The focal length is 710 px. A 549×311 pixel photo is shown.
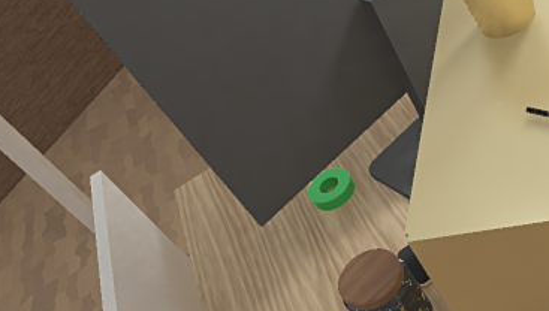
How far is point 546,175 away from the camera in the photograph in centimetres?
49.4

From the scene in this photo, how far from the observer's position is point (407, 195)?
3.230 ft

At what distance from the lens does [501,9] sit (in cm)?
61.0

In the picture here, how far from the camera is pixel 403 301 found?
77.1 cm

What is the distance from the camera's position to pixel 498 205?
498 mm

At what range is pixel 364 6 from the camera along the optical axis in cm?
86.9
